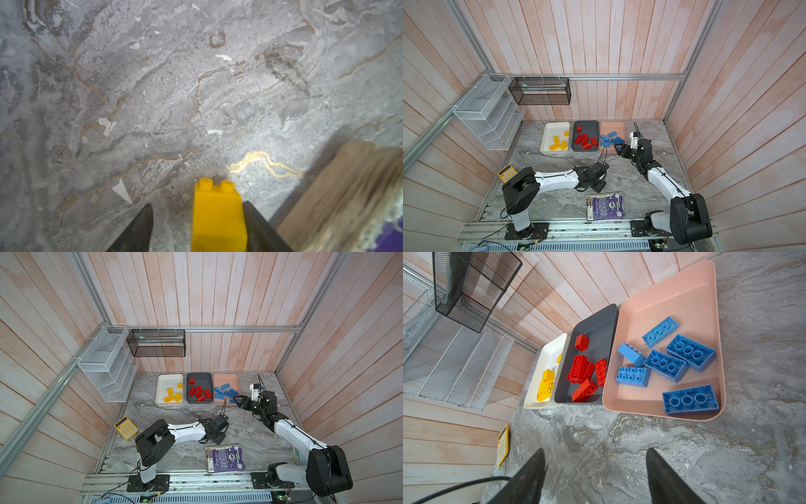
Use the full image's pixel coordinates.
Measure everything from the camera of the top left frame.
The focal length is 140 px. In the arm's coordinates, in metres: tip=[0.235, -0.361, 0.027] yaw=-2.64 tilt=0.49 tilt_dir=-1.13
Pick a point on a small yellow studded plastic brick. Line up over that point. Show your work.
Small yellow studded plastic brick: pixel (217, 218)
Going straight down, the gripper lands at: (196, 211)
Gap right in the image: about 0.012 m
Gap up in the image: about 0.004 m
Image right, in the arm's axes = (cos(yaw), sin(yaw)) = (cos(-2.64), sin(-2.64)) = (-0.877, -0.481)
Image up, in the arm's axes = (-sin(yaw), cos(yaw)) = (0.481, -0.877)
Move = gap right * image right + gap up * image up = 0.012 * (-0.877, -0.481) + 0.004 * (0.481, -0.877) = (-0.009, -0.009) m
Goal = tip + move = (0.235, -0.361) + (-0.009, -0.009) = (0.226, -0.370) m
Length of the move = sqrt((-0.009)^2 + (-0.009)^2) = 0.013 m
Already lined up (within 0.02 m)? 0.013 < 0.02, so yes
